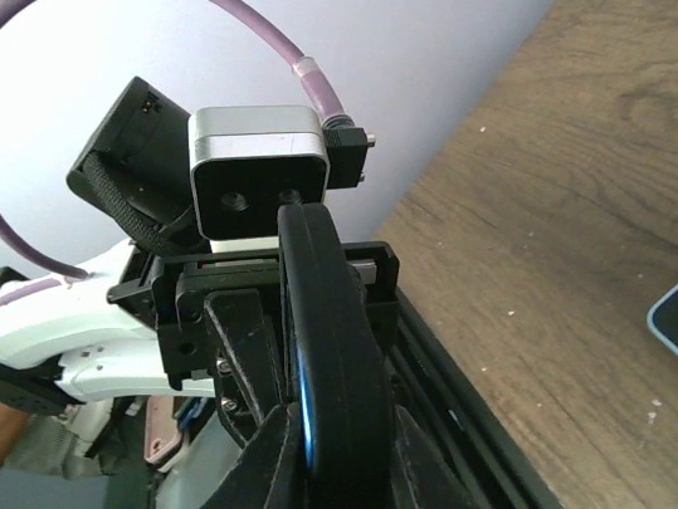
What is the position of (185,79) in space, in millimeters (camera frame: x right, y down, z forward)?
(-190, -216, 602)

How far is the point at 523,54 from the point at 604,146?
0.732ft

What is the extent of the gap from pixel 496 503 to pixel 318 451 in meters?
0.352

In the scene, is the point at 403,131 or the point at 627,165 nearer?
the point at 627,165

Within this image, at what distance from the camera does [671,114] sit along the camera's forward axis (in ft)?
1.315

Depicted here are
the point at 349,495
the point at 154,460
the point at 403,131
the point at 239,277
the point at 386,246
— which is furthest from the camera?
the point at 154,460

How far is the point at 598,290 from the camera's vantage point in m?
0.378

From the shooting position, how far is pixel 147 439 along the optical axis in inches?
33.89

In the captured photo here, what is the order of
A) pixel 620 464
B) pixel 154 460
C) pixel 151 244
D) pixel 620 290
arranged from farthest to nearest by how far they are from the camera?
pixel 154 460, pixel 620 290, pixel 620 464, pixel 151 244

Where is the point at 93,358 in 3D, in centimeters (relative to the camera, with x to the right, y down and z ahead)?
(-20.7, 8.8, 40.7)

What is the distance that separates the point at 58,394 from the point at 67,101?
1.161ft

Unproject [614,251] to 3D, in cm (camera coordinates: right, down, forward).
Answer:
(21.5, -0.2, 38.3)

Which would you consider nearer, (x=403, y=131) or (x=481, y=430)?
(x=481, y=430)

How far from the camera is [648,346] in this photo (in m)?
0.330

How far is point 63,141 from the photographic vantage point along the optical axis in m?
0.600

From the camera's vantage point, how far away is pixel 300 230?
0.101 meters

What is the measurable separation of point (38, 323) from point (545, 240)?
426mm

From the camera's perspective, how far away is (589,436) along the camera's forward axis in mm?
333

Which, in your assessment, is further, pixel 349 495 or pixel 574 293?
pixel 574 293

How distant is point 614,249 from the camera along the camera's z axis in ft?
1.261

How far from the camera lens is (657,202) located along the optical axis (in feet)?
1.228

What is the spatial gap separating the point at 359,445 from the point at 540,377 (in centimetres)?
35.2

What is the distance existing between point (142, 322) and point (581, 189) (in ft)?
1.249
